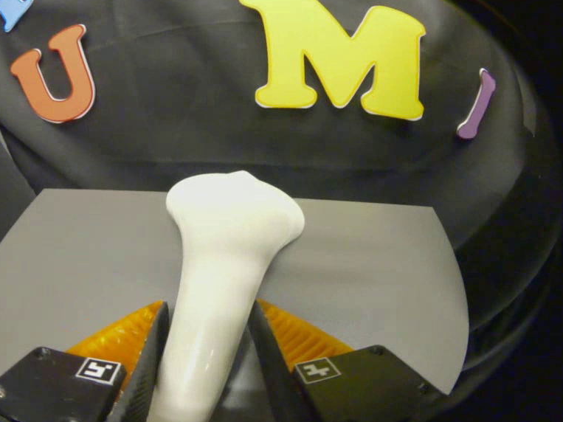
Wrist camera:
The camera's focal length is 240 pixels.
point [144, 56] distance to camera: 30.4 centimeters
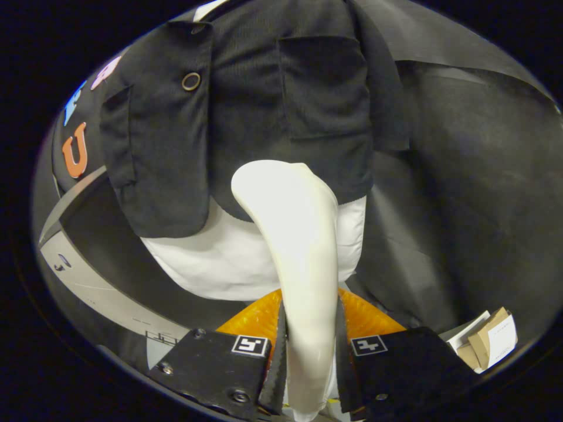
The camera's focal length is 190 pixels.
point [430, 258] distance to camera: 45.9 centimeters
